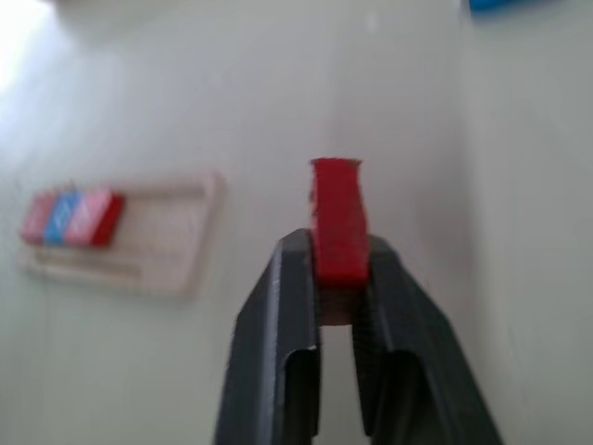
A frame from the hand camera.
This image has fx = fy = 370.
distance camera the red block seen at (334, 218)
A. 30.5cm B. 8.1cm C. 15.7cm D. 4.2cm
B
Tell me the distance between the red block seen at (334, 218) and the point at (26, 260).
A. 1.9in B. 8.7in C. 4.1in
B
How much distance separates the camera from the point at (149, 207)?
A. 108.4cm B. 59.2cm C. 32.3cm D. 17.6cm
D
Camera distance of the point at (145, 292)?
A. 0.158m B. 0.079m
A
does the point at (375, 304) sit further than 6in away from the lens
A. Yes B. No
B
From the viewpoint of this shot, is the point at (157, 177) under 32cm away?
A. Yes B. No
A
